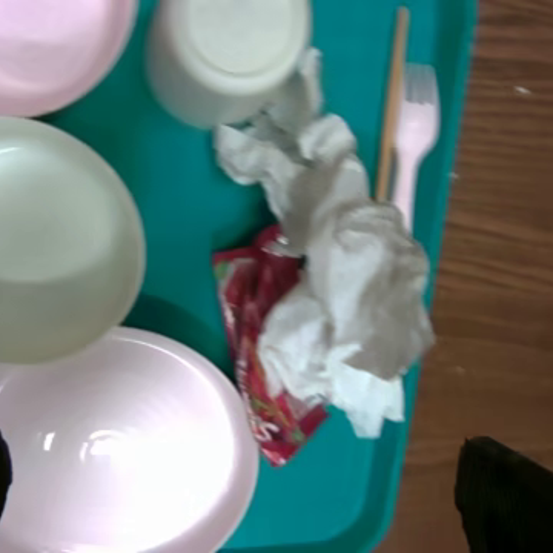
Q1. If the thin wooden stick at <392, 112> and the red wrapper at <255, 269> were packed into a tray keeping their left-to-right order from the photo, which end would the red wrapper at <255, 269> go in, right or left?
[A] left [B] right
A1. A

Q2. Which way should the thin wooden stick at <392, 112> slide to get closer to the centre of the photo, left or right?
[A] left [B] right
A2. A

Q3. Which of the red wrapper at <255, 269> or the pale fork at <415, 139> has the larger y coordinate if y increases downward in the image?
[A] the red wrapper [B] the pale fork
A3. A

